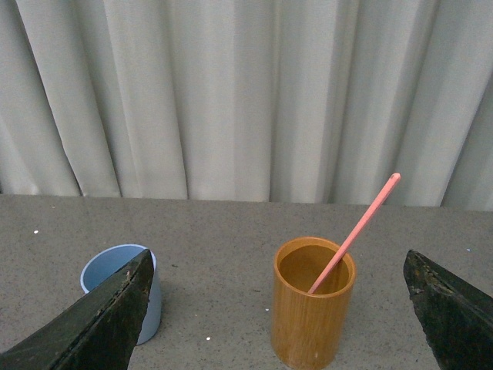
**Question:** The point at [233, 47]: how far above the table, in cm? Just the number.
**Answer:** 29.5

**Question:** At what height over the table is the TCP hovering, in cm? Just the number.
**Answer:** 28.5

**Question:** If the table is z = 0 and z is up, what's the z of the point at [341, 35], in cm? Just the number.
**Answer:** 31.0

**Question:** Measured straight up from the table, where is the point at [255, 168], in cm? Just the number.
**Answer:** 7.5

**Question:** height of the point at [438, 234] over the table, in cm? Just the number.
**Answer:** 0.0

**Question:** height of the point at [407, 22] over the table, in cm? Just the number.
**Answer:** 33.0

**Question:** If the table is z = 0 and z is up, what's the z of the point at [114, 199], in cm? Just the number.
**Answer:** 0.0

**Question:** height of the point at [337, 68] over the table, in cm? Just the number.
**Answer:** 26.0

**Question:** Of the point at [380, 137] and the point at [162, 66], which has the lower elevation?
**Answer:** point at [380, 137]

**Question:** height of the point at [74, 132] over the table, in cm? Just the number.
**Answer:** 15.4

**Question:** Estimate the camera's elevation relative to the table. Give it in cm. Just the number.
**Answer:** 35.7

